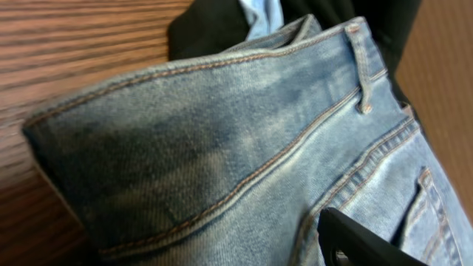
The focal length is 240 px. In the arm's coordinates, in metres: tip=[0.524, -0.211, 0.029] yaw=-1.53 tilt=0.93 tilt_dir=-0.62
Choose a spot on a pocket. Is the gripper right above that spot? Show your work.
Pocket: at (419, 236)
Going straight down, the gripper lands at: (233, 219)
Offset right in the picture ≈ 0.102 m
Offset up in the picture ≈ -0.011 m
Picture right, in the arm's axes = (cos(yaw), sin(yaw)) = (cos(-1.53), sin(-1.53)) = (0.041, -0.999)
Picture up, in the arm's axes = (-sin(yaw), cos(yaw)) = (0.999, 0.041)
Move = offset right * picture right + offset up * picture up = 0.102 * (0.041, -0.999) + (-0.011) * (0.999, 0.041) = (-0.007, -0.102) m
Target = tip + move = (0.524, -0.211) + (-0.007, -0.102) = (0.517, -0.313) m
Distance to move = sqrt((-0.007)^2 + (-0.102)^2) = 0.102 m
Lined up (within 0.02 m)? 0.102 >= 0.02, so no
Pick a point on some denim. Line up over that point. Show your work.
Denim: at (270, 13)
Going straight down, the gripper lands at: (233, 219)
Offset right in the picture ≈ 0.041 m
Offset up in the picture ≈ 0.129 m
Picture right, in the arm's axes = (cos(yaw), sin(yaw)) = (cos(-1.53), sin(-1.53)) = (0.041, -0.999)
Picture up, in the arm's axes = (-sin(yaw), cos(yaw)) = (0.999, 0.041)
Move = offset right * picture right + offset up * picture up = 0.041 * (0.041, -0.999) + 0.129 * (0.999, 0.041) = (0.131, -0.036) m
Target = tip + move = (0.524, -0.211) + (0.131, -0.036) = (0.655, -0.247) m
Distance to move = sqrt(0.131^2 + (-0.036)^2) = 0.136 m
Lined up already (within 0.02 m)? 0.136 >= 0.02, so no
